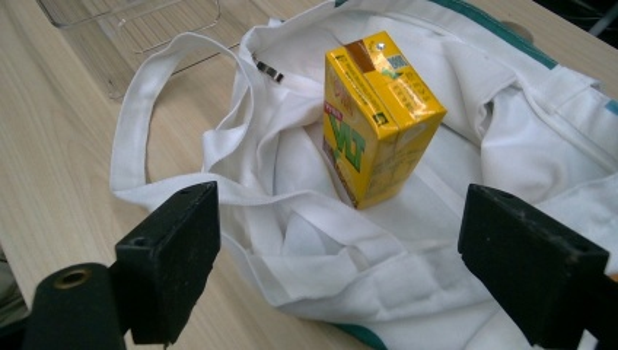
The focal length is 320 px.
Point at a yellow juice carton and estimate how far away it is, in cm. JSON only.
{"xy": [385, 113], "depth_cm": 15.8}
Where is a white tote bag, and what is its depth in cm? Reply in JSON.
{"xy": [362, 270], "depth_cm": 17.9}
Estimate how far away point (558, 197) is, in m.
0.160
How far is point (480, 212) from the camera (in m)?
0.087
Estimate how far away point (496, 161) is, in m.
0.230
